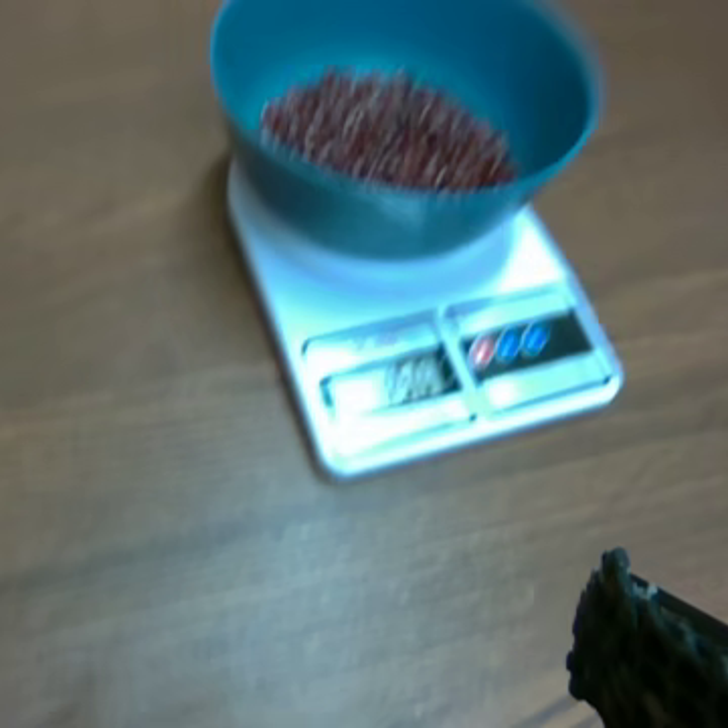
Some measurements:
### Tell me whether the jaws would still fall short of the bowl near (397,203) once pushed 0.1 metres along their axis.
Yes.

### The bowl near (397,203), left of the hand or right of it? Use a full sentence.
Compared with the jaws, the bowl near (397,203) is off to the right.

